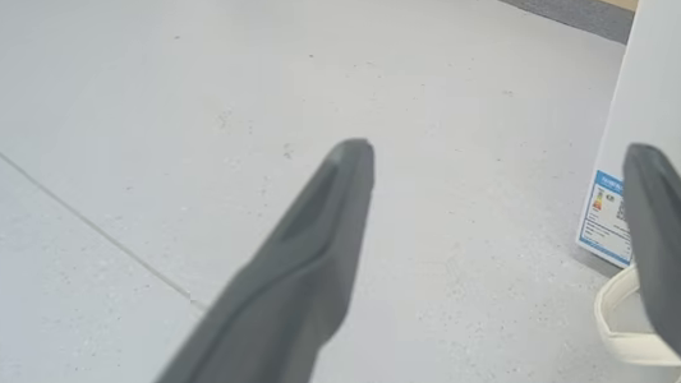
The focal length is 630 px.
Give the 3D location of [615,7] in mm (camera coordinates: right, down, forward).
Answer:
(555, -377, 1196)

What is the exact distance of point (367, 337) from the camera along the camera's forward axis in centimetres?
70.2

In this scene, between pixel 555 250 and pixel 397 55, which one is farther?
pixel 397 55

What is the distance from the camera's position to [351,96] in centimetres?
107.5

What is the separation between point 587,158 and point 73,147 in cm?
72.2

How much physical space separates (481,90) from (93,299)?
653 millimetres

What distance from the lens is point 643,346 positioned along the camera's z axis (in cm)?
46.1

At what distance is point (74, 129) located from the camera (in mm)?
1000

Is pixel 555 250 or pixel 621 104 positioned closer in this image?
pixel 621 104

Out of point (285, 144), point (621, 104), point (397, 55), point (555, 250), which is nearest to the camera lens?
point (621, 104)

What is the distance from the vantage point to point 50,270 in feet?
2.60

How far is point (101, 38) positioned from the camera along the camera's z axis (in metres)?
1.22

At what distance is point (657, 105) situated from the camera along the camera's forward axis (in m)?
0.58

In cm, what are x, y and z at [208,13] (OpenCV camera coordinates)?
(-25.8, -35.4, 131.6)

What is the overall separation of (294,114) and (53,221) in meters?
0.34

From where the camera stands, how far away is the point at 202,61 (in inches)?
45.46

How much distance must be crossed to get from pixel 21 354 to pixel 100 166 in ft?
0.95
